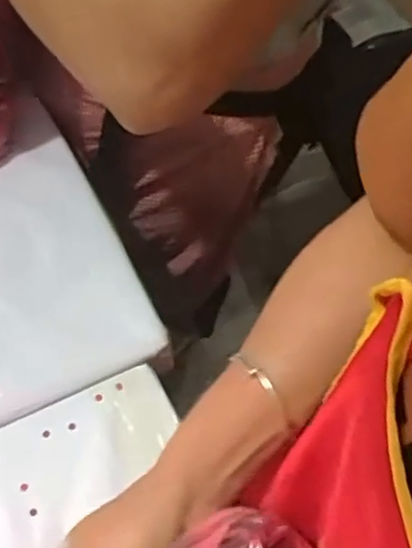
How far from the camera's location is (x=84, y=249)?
1.634ft

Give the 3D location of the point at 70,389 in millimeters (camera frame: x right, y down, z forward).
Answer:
(-100, 85, 450)

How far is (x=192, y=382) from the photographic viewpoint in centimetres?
136.2

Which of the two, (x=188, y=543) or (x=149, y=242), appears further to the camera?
(x=149, y=242)

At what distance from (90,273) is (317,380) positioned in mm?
215

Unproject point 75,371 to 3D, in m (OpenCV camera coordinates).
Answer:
(-0.098, 0.072, 0.456)

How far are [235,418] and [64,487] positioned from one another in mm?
153

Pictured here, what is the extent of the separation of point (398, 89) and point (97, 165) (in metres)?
0.354

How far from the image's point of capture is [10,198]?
1.692ft

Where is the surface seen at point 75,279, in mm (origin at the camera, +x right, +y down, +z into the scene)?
(-104, 5, 486)

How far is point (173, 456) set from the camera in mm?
341

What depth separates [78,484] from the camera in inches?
16.66

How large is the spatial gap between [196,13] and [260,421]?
211mm

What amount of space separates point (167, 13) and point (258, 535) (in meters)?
0.242

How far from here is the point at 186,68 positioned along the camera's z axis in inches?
12.38

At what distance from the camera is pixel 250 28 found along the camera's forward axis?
1.043 feet

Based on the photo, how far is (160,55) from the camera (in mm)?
304

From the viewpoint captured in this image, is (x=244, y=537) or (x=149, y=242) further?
(x=149, y=242)

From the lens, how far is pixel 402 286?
19.2 centimetres

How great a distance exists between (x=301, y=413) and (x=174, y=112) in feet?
0.576
